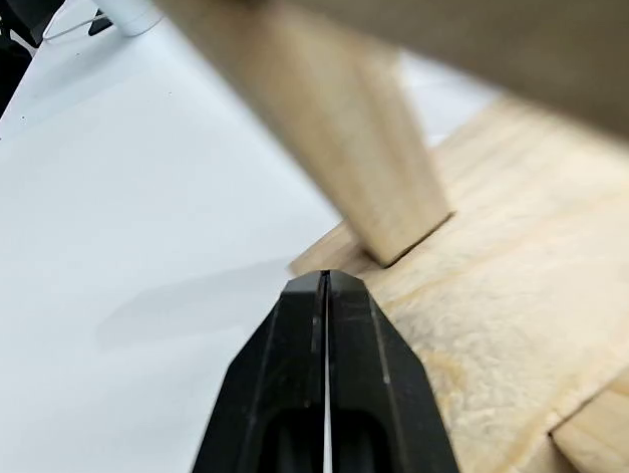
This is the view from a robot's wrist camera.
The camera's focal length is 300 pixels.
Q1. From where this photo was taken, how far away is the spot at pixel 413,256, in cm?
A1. 12.2 cm

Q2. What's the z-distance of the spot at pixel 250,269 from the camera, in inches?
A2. 6.9 in

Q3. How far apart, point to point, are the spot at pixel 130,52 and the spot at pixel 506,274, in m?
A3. 0.480 m

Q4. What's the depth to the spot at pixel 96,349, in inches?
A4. 7.2 in

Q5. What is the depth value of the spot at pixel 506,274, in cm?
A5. 10.5 cm

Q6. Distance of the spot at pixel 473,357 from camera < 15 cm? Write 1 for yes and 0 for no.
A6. 1

